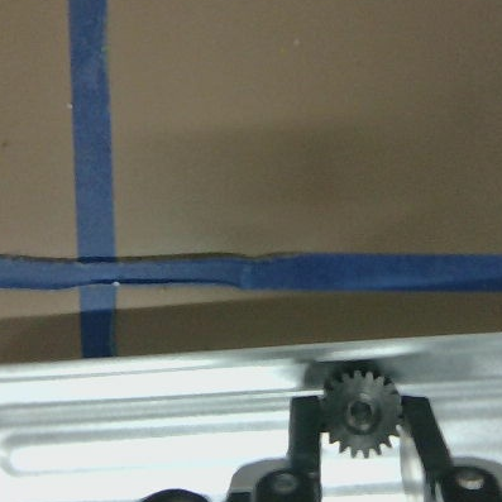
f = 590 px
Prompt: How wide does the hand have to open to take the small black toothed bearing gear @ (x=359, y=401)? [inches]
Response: 0.8

